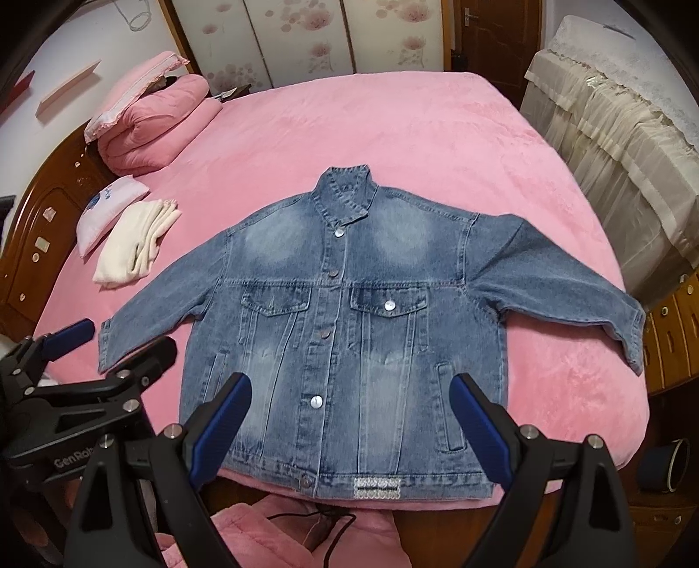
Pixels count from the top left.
Q: Find the pink bed and give the pixel.
A: (393, 130)
Q: What's the range from the camera to the folded cream cloth, in cm? Use a full sentence.
A: The camera depth at the folded cream cloth is 56 cm.
Q: What depth does the camera see pixel (243, 212) at, in cm? Use a full sentence.
A: The z-distance from the camera to pixel (243, 212) is 60 cm.
Q: Are the camera and the blue denim jacket seen at (305, 271) separated by more than 100 cm? (Y/N)
A: N
Q: Which sits in front relative to the camera, pixel (276, 112) or pixel (268, 467)? Use a full sentence.
A: Checking pixel (276, 112) against pixel (268, 467), the one with less depth is pixel (268, 467).
Q: Give a pixel on a folded pink quilt, and its distance along the optical axis in cm.
A: (153, 127), 78 cm
